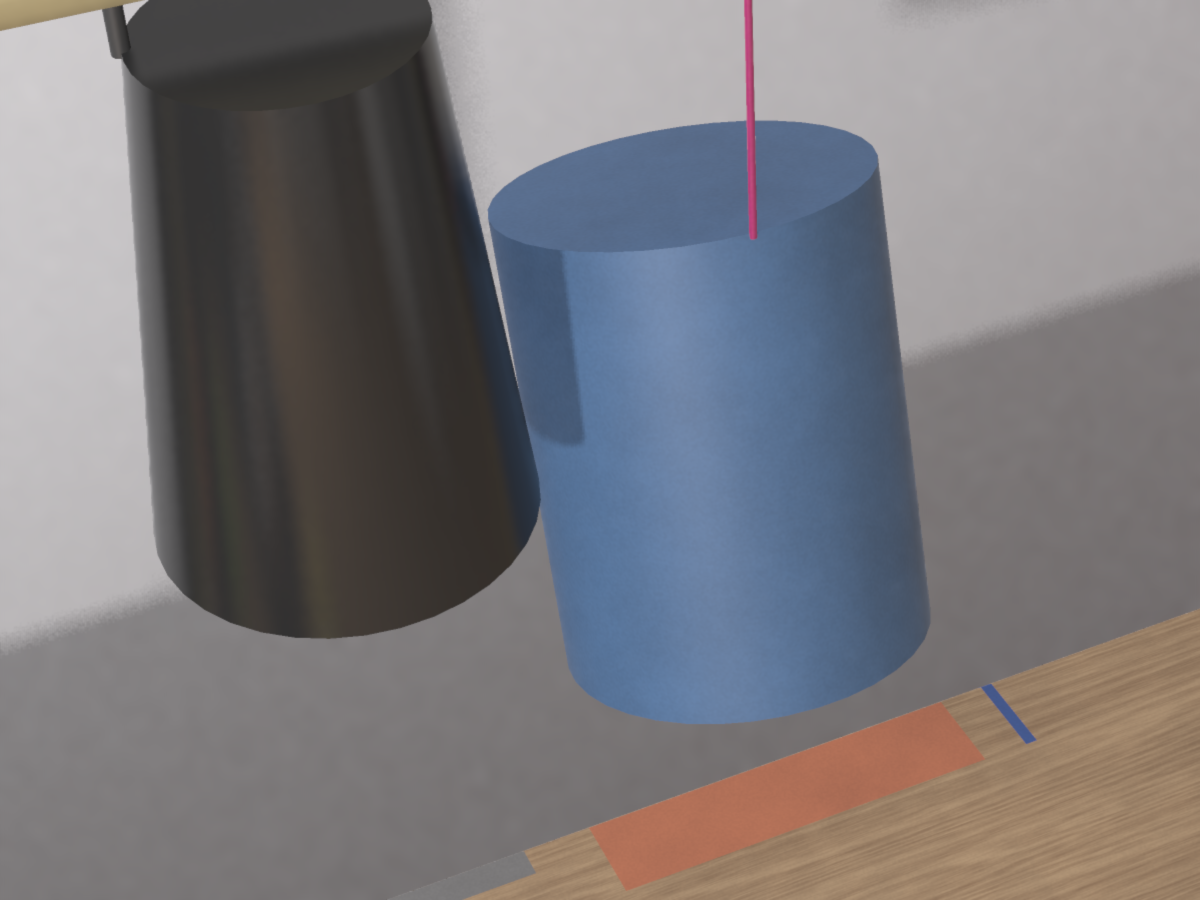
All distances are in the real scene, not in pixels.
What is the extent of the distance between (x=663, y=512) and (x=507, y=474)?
0.054 meters

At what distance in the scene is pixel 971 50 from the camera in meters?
1.103

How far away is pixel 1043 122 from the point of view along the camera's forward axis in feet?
3.750

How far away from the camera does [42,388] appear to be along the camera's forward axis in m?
1.011

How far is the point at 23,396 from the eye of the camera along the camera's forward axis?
39.76 inches

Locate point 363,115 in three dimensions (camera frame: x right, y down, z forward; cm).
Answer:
(-3.8, -5.3, 41.3)

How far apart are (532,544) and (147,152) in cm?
74.8

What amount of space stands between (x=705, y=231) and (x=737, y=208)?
0.013 meters

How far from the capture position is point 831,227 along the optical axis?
50.1cm

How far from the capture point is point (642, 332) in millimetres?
499

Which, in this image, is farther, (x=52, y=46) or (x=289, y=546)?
(x=52, y=46)

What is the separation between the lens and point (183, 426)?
45.0cm

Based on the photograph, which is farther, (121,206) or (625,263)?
(121,206)

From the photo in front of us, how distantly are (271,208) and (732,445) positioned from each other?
0.125m

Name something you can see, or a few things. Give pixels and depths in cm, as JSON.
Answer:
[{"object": "cup", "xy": [317, 319], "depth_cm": 42.8}]

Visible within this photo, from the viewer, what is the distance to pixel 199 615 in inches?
43.67

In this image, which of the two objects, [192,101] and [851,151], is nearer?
[192,101]

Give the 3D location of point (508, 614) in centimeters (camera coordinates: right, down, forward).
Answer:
(-4.2, 7.5, 118.3)
